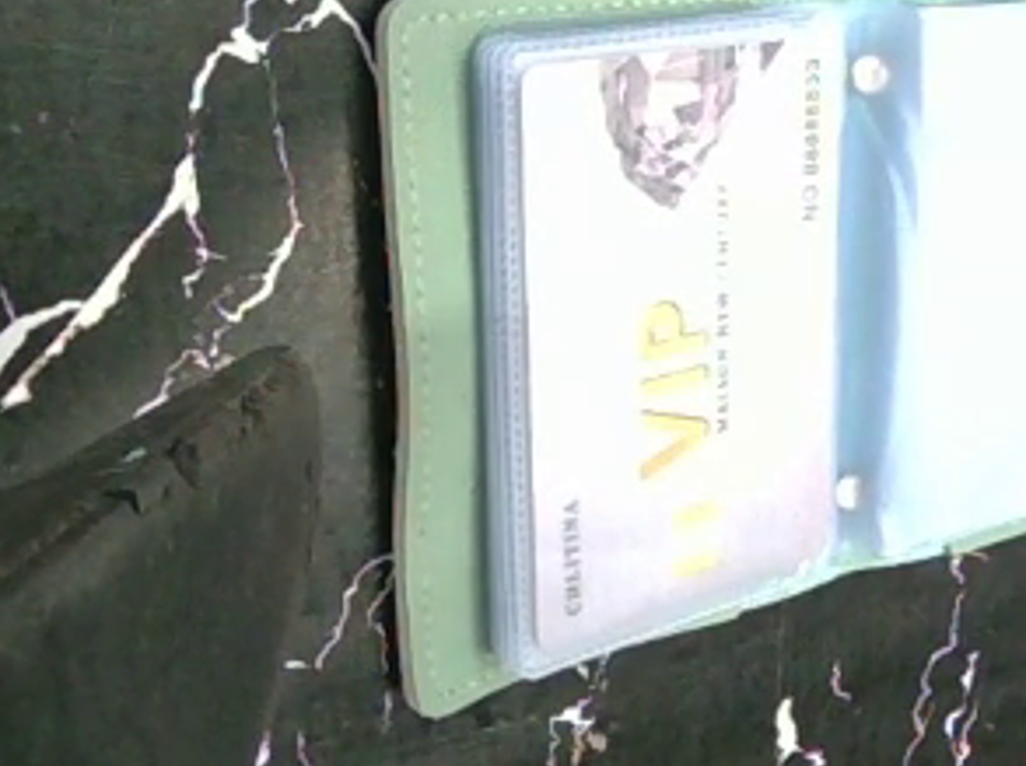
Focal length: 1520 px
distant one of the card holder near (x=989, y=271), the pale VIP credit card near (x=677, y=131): the card holder
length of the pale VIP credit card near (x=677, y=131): 0.090 m
